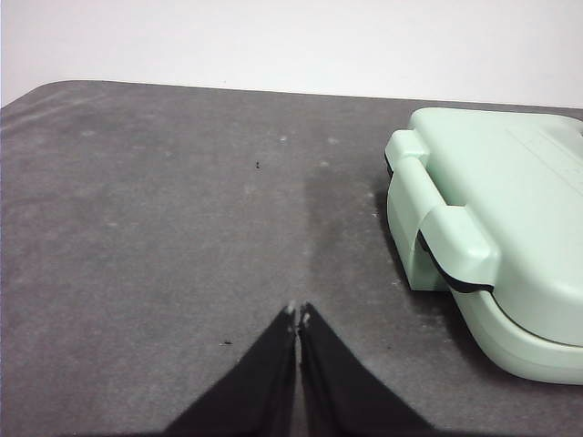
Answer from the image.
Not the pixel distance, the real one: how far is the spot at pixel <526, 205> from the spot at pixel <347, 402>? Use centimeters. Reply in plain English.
In the real scene, the spot at pixel <526, 205> and the spot at pixel <347, 402> are separated by 21.3 cm, point to point.
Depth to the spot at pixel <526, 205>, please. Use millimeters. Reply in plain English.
From the lens, the spot at pixel <526, 205> is about 241 mm away.
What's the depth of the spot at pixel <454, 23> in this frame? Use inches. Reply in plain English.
The spot at pixel <454, 23> sits 25.4 in from the camera.
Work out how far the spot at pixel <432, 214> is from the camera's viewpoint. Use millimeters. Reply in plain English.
The depth of the spot at pixel <432, 214> is 256 mm.
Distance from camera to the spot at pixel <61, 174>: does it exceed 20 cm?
Yes
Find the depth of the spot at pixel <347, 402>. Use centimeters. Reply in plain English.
The distance from the camera to the spot at pixel <347, 402> is 7.3 cm.
